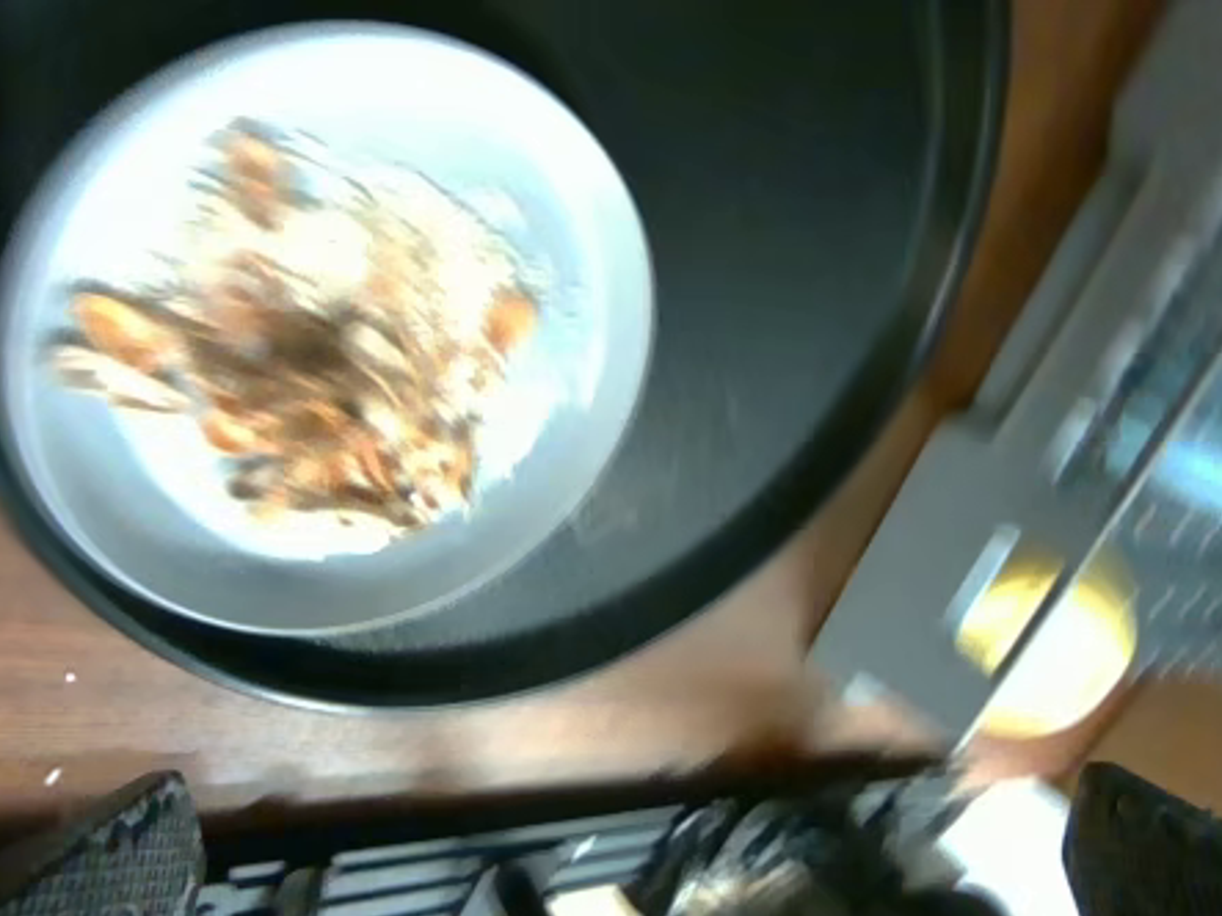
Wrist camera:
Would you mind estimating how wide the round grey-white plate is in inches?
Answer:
approx. 7.1 inches
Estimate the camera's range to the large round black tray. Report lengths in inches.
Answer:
approx. 12.5 inches
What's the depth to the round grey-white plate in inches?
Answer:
approx. 9.2 inches
